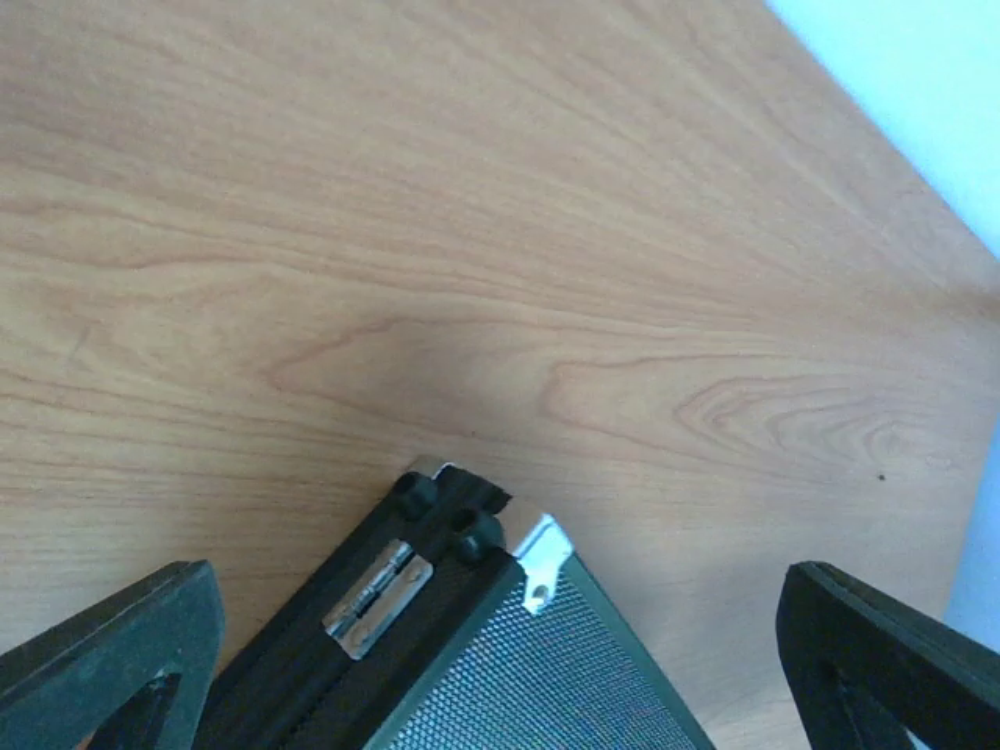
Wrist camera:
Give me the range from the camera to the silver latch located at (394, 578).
17.1 cm
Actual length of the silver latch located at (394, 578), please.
3.0 cm
